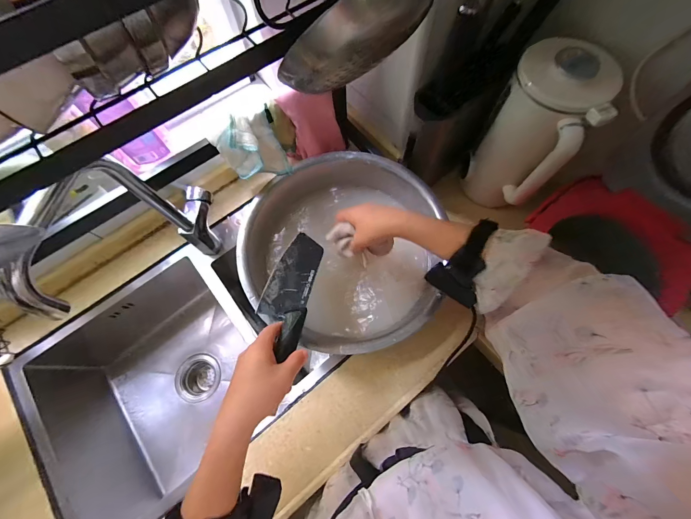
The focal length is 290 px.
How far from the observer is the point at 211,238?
1.984 ft

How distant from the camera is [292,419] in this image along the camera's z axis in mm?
512

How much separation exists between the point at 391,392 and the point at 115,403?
663 mm

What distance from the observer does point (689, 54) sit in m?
0.364

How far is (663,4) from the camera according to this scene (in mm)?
394

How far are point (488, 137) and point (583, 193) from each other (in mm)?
200

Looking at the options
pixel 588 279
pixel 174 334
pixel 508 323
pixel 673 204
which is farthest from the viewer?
pixel 174 334

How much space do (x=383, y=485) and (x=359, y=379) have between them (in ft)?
0.756

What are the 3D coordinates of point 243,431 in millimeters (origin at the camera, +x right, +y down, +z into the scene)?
(-101, 169, 287)

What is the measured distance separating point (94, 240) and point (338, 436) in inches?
24.12

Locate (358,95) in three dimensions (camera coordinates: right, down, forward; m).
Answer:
(0.029, -0.366, 0.648)

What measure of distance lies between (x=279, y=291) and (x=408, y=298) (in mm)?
235

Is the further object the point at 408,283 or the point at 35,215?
the point at 408,283

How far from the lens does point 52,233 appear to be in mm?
410

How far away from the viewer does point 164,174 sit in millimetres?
451

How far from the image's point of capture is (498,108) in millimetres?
506

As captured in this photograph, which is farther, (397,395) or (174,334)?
(174,334)

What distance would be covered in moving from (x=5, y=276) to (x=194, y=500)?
27.6cm

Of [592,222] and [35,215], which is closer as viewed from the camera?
[35,215]

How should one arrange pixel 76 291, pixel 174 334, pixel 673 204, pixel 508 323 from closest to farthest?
pixel 508 323, pixel 673 204, pixel 76 291, pixel 174 334

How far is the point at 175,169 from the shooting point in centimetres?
45.8

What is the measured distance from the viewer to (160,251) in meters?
0.628

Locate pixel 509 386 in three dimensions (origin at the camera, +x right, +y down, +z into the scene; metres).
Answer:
(0.190, 0.146, 0.335)
